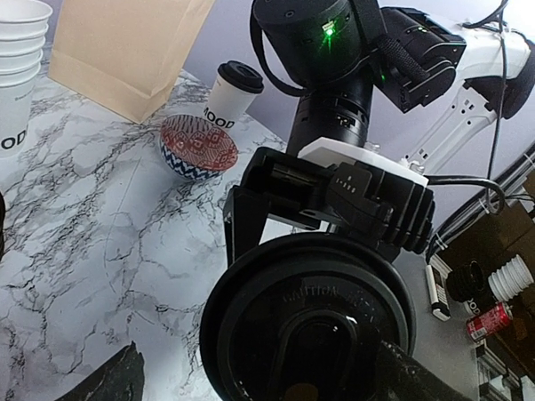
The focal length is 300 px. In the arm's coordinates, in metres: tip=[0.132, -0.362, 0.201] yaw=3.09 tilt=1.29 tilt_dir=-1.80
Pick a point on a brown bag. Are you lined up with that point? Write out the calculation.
Brown bag: pixel (123, 44)
Spot straight below the gripper: (249, 369)
Gap right in the image ≈ -0.182 m
Gap up in the image ≈ 0.398 m
Image right, in the arm's axes = (cos(yaw), sin(yaw)) = (cos(3.09), sin(3.09)) = (-0.999, 0.052)
Image up, in the arm's axes = (-sin(yaw), cos(yaw)) = (-0.052, -0.999)
Move = gap right × image right + gap up × image up = -0.182 × (-0.999, 0.052) + 0.398 × (-0.052, -0.999) = (0.161, -0.407) m
Goal = tip + move = (0.132, -0.362) + (0.161, -0.407) = (0.293, -0.769) m
Length of the move = √(0.161² + (-0.407)²) = 0.438 m
Lined up (within 0.02 m)? 0.438 ≥ 0.02, so no
